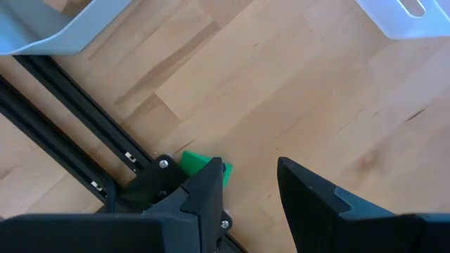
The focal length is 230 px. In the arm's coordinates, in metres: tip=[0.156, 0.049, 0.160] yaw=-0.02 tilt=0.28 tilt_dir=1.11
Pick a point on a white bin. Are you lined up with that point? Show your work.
White bin: at (39, 31)
Going straight down, the gripper lands at: (219, 131)
Error right in the image ≈ -0.193 m
Error up in the image ≈ 0.110 m
Image right, in the arm's axes = (cos(yaw), sin(yaw)) = (cos(-0.02), sin(-0.02)) = (1.000, -0.020)
Image up, in the arm's axes = (-sin(yaw), cos(yaw)) = (0.020, 1.000)
Move = error right * image right + error up * image up = -0.193 * (1.000, -0.020) + 0.110 * (0.020, 1.000) = (-0.191, 0.114) m
Target = tip + move = (0.156, 0.049) + (-0.191, 0.114) = (-0.035, 0.163) m
Length of the move = sqrt((-0.191)^2 + 0.114^2) = 0.222 m
Lined up (within 0.02 m)? 0.222 >= 0.02, so no
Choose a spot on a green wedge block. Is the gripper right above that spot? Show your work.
Green wedge block: at (194, 161)
Going straight down, the gripper lands at: (219, 131)
Error right in the image ≈ -0.030 m
Error up in the image ≈ -0.036 m
Image right, in the arm's axes = (cos(yaw), sin(yaw)) = (cos(-0.02), sin(-0.02)) = (1.000, -0.020)
Image up, in the arm's axes = (-sin(yaw), cos(yaw)) = (0.020, 1.000)
Move = error right * image right + error up * image up = -0.030 * (1.000, -0.020) + (-0.036) * (0.020, 1.000) = (-0.031, -0.035) m
Target = tip + move = (0.156, 0.049) + (-0.031, -0.035) = (0.125, 0.014) m
Length of the move = sqrt((-0.031)^2 + (-0.035)^2) = 0.047 m
Lined up (within 0.02 m)? 0.047 >= 0.02, so no
